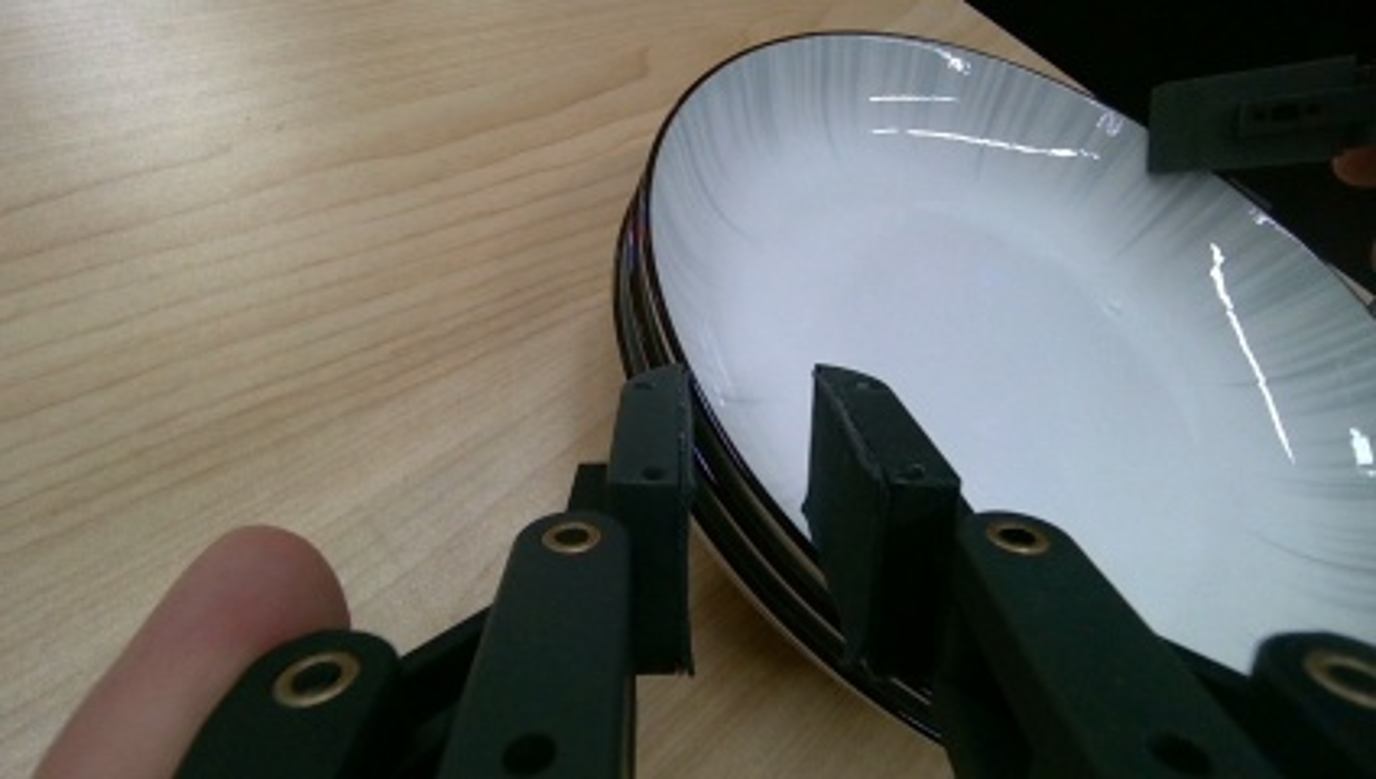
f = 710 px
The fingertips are 0.041 m off the table.
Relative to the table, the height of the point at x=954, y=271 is 0.018 m.
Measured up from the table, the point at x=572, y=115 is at 0.000 m.
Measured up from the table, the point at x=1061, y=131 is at 0.044 m.
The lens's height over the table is 0.131 m.
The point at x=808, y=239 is 0.019 m above the table.
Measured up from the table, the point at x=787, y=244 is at 0.019 m.
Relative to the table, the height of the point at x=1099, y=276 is 0.024 m.
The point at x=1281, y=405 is 0.027 m above the table.
